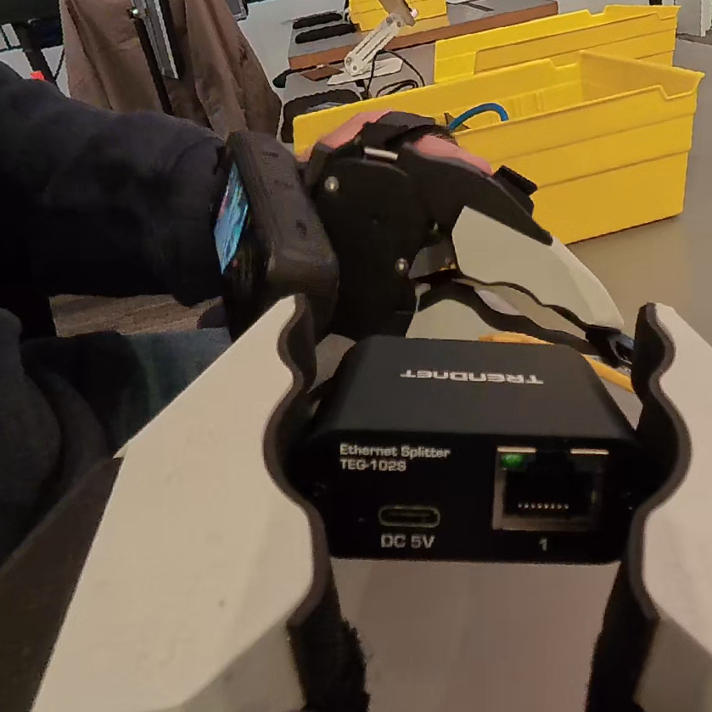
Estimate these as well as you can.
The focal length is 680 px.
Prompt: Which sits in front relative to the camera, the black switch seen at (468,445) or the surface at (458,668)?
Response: The black switch seen at (468,445) is in front.

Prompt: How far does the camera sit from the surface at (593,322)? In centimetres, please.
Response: 28.7 centimetres.

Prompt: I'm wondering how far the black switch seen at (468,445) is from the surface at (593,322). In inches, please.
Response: Approximately 8.4 inches.

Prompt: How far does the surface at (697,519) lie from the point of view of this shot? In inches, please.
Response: Its depth is about 2.9 inches.

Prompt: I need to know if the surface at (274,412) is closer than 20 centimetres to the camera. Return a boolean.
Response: True

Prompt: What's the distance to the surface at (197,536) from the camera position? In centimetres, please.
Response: Approximately 8.2 centimetres.

